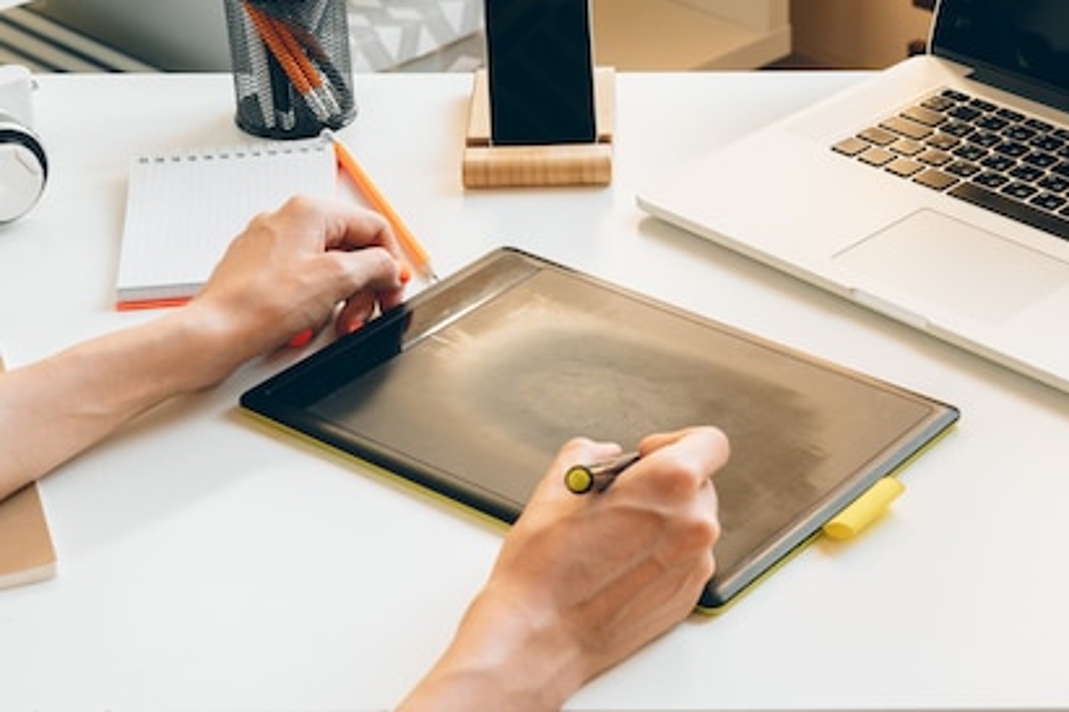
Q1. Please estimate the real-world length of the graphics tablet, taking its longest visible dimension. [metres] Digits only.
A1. 0.30

